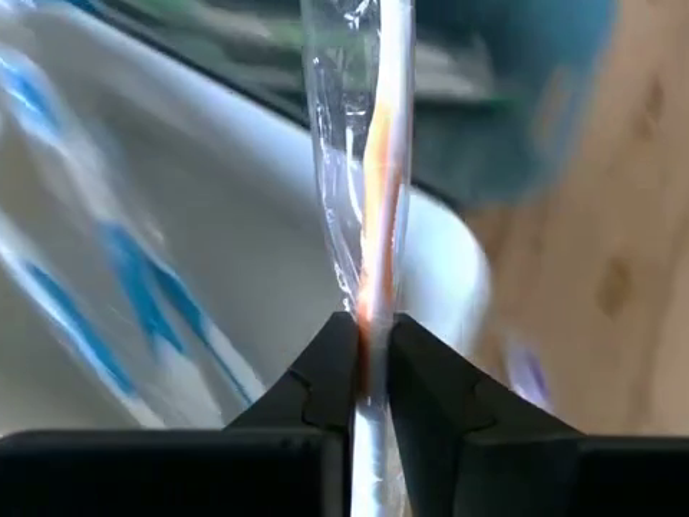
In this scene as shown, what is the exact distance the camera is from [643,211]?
273 mm

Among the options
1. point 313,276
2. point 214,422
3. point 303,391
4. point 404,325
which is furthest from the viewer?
point 313,276

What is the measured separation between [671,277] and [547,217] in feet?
0.256

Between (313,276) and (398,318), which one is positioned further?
(313,276)

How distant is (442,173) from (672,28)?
7.92 inches

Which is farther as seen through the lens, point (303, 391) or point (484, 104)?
point (484, 104)

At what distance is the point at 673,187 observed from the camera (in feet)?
0.920

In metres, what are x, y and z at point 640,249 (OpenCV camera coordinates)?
(0.167, -0.005, 0.266)

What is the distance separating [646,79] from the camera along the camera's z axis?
11.71 inches

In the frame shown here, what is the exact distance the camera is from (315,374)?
7.4 centimetres

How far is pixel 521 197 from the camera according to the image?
262 mm

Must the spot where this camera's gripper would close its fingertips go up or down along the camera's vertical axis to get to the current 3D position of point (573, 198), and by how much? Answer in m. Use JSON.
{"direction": "up", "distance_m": 0.054}

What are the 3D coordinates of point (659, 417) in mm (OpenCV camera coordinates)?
(163, 82, 243)

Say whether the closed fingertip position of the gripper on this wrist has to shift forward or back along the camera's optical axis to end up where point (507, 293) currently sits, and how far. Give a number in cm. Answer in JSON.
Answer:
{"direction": "forward", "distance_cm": 13.7}

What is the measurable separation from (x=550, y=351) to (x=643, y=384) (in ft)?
0.176

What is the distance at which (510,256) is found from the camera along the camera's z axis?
25.2 cm

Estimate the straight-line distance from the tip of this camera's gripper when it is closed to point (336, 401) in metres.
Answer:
0.044

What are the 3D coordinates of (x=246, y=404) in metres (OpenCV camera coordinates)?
(-0.041, 0.061, 0.191)

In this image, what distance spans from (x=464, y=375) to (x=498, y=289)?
0.182 meters

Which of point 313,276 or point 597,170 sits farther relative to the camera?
point 597,170

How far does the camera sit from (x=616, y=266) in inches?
10.28

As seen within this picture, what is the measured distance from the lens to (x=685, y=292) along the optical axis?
26.4 centimetres

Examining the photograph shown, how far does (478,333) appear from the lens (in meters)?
0.238

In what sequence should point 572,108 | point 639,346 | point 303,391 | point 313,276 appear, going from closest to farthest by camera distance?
point 303,391 < point 313,276 < point 639,346 < point 572,108

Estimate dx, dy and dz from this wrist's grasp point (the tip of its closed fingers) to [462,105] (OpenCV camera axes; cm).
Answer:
(6.1, -10.7, 15.8)

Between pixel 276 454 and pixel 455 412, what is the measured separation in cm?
3.7

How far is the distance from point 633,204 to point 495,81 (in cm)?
10.7
